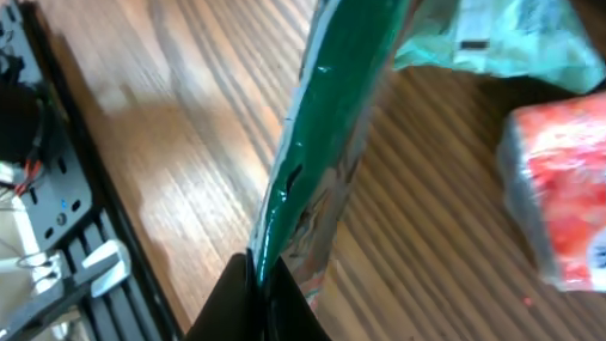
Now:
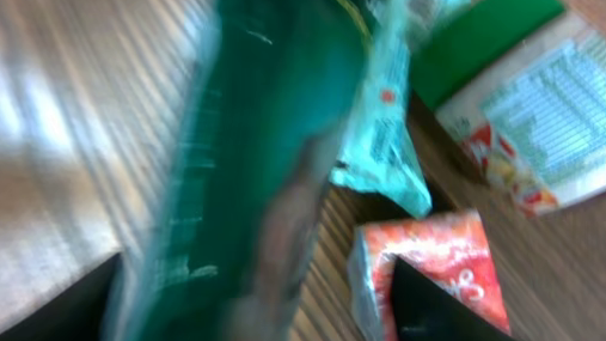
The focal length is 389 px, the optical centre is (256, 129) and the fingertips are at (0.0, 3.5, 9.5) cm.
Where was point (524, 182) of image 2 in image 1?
out of view
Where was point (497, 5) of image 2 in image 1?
out of view
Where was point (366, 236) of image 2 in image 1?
[518, 119]
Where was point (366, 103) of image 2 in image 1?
out of view
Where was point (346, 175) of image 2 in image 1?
[487, 59]
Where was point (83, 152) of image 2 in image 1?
[220, 79]
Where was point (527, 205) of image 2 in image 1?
out of view
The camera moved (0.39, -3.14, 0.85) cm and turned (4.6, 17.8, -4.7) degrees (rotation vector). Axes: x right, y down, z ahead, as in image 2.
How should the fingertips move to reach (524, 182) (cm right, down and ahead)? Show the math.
Match in image 1: out of view, so can't triangulate
Depth: about 15.0 cm
Right of the camera = (x - centre x) * depth / focal length = (524 - 256) * 15.0 / 389 = 10.3 cm
Down from the camera = (y - centre y) * depth / focal length = (182 - 129) * 15.0 / 389 = 2.0 cm
From the fingertips = (right, down, depth) - fingertips = (10.3, 2.0, 15.0) - (0.0, 3.5, 9.5) = (10.3, -1.5, 5.5) cm
If I closed now, would that point be between the fingertips? no
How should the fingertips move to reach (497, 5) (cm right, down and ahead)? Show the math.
Match in image 1: out of view, so can't triangulate
Depth: about 15.0 cm
Right of the camera = (x - centre x) * depth / focal length = (497 - 256) * 15.0 / 389 = 9.3 cm
Down from the camera = (y - centre y) * depth / focal length = (5 - 129) * 15.0 / 389 = -4.8 cm
From the fingertips = (right, down, depth) - fingertips = (9.3, -4.8, 15.0) - (0.0, 3.5, 9.5) = (9.3, -8.3, 5.5) cm
If I closed now, would that point be between the fingertips? no
